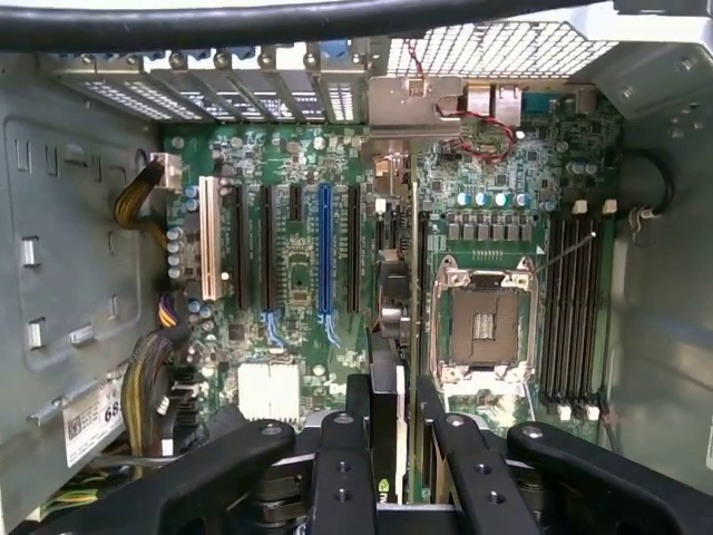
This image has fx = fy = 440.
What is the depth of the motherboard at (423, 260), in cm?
31.7
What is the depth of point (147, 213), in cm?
29.8
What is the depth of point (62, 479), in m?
0.224
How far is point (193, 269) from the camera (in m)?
0.320
